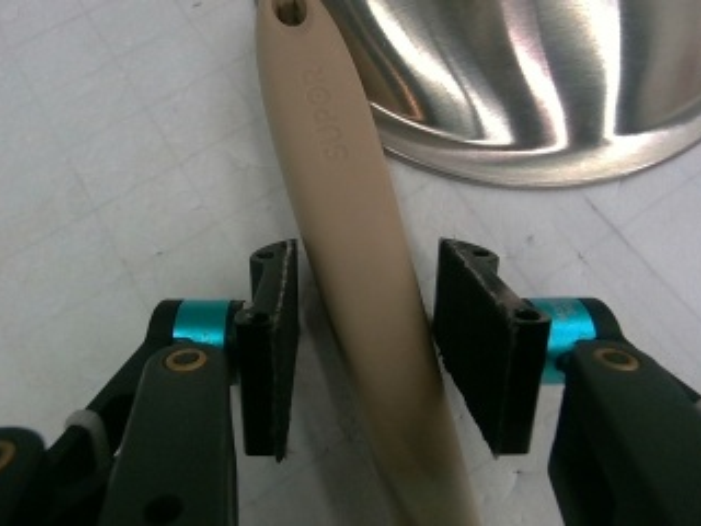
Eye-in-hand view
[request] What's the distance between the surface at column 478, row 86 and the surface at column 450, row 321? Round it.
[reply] 3 inches
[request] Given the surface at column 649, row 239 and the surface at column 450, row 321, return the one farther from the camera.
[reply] the surface at column 649, row 239
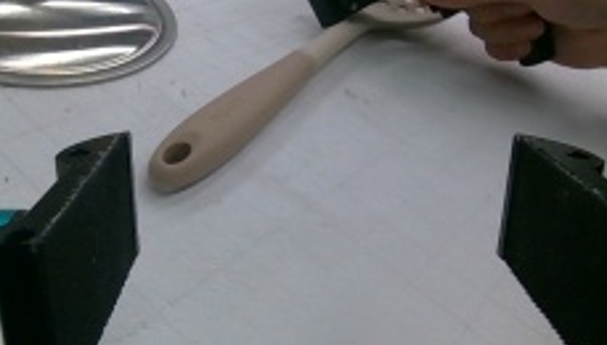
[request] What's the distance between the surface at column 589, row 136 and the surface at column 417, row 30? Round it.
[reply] 5 inches
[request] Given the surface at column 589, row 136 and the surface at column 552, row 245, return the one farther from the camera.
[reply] the surface at column 589, row 136
